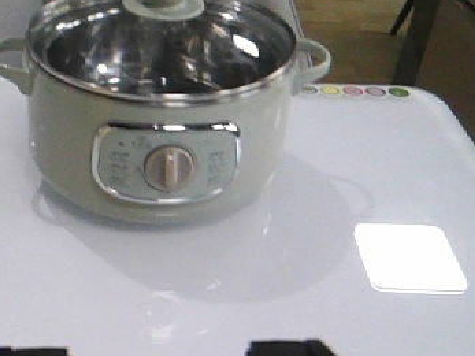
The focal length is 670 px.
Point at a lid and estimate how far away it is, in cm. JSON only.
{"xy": [114, 41], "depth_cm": 56.3}
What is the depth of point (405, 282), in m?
0.569
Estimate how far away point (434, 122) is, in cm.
78.0
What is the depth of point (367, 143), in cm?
74.0
